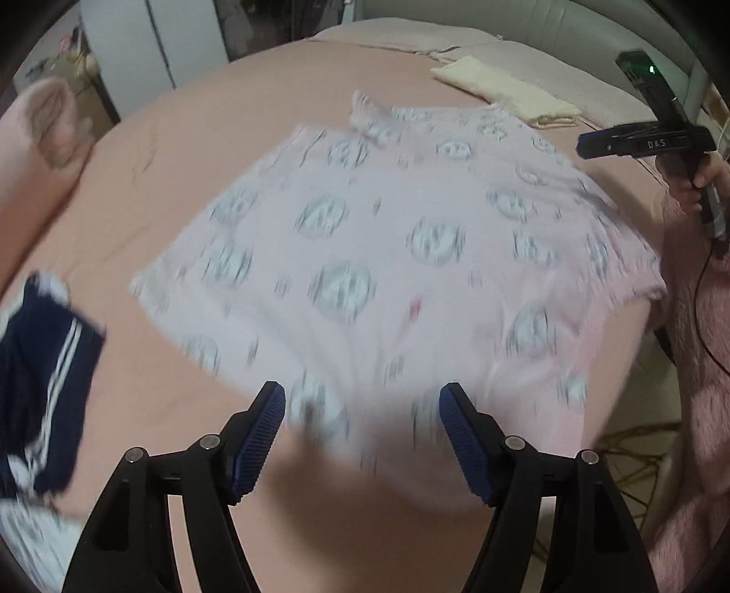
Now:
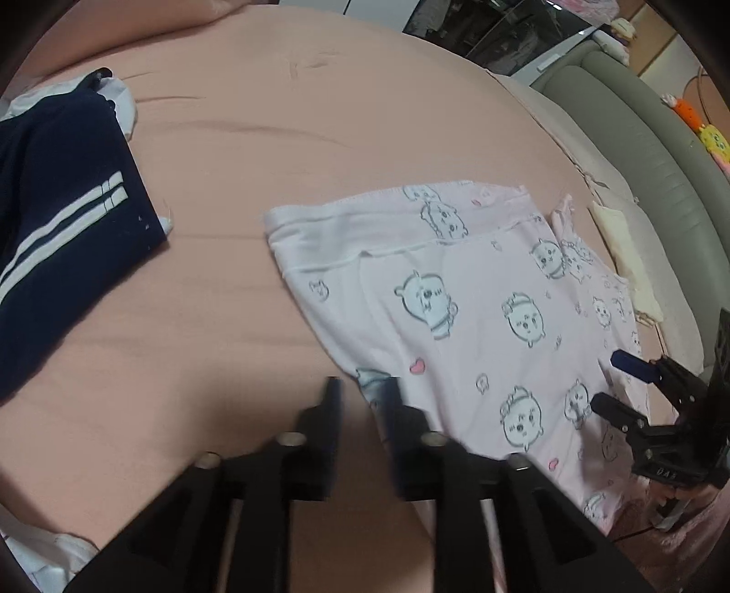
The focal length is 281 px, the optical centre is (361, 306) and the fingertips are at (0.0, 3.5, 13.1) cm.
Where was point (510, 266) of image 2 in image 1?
[304, 190]
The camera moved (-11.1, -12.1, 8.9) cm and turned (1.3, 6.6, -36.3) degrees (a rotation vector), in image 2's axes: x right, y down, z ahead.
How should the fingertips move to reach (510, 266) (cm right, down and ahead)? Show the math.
Same point in image 1: (304, 190)
Lens distortion: too large to triangulate
Estimated depth ≈ 18.3 cm
Right of the camera ≈ 10.9 cm
Down from the camera ≈ -2.9 cm
Offset = (right, down, depth) - fingertips = (10.9, -2.9, 18.3) - (0.0, 3.5, 13.1) = (10.9, -6.4, 5.2) cm
Is that point where the fingertips would close? no
